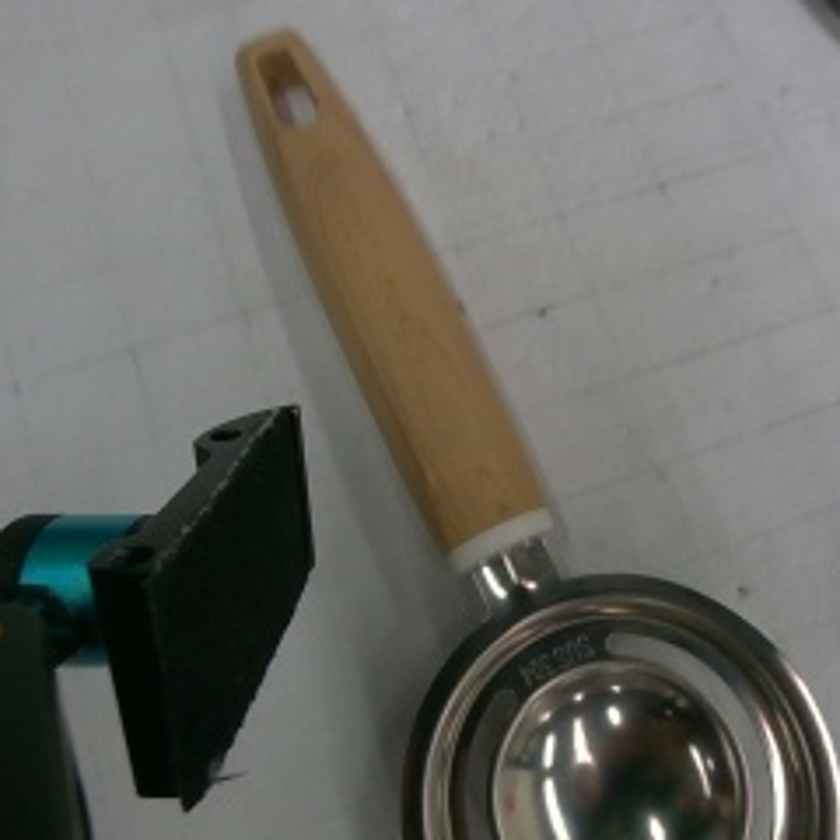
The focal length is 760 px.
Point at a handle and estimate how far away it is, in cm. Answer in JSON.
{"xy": [390, 302], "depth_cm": 14.2}
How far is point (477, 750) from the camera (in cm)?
13.1
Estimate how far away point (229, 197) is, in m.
0.165
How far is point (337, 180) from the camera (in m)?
0.150
